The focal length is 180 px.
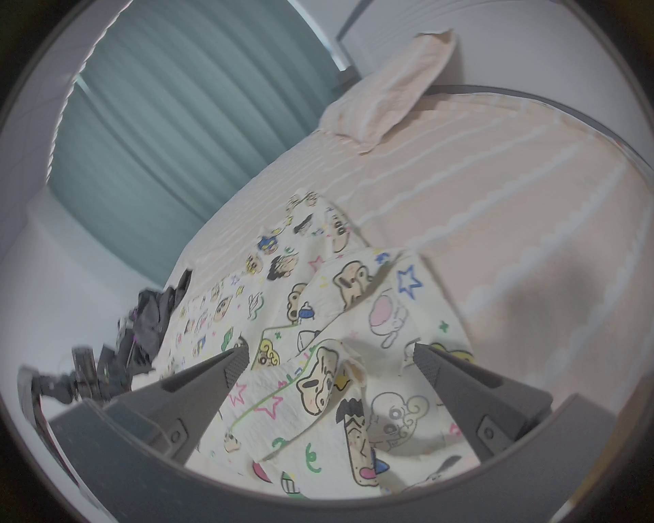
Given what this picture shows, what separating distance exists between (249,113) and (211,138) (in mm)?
372

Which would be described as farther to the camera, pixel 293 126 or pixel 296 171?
pixel 293 126

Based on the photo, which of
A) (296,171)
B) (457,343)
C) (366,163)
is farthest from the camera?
(296,171)

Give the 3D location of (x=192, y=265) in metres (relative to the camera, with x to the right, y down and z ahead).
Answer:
(-0.621, 0.016, 0.701)

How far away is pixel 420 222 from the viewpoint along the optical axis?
0.583ft

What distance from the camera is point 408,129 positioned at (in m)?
0.321

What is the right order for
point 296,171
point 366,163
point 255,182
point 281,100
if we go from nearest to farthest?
point 366,163 < point 296,171 < point 255,182 < point 281,100

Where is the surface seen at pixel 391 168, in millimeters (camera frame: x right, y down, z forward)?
(109, -158, 266)

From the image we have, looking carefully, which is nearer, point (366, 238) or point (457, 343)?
point (457, 343)

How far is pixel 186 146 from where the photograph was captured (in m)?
1.067

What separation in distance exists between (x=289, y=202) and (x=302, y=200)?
0.037m

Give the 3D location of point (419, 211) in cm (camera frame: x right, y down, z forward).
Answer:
(10.8, -5.9, 18.7)

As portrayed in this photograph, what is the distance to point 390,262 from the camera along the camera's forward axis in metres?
0.139

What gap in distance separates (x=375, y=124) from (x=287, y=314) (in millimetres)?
443

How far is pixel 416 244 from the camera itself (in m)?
0.166

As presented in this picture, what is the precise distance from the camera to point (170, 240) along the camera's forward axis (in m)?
1.581

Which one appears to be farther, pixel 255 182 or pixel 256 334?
pixel 255 182

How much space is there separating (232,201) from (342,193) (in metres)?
1.060

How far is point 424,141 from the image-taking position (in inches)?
10.29

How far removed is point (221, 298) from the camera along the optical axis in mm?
329

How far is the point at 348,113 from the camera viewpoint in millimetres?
391

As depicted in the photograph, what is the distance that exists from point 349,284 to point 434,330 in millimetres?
81

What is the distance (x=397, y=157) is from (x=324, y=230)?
7.86 inches
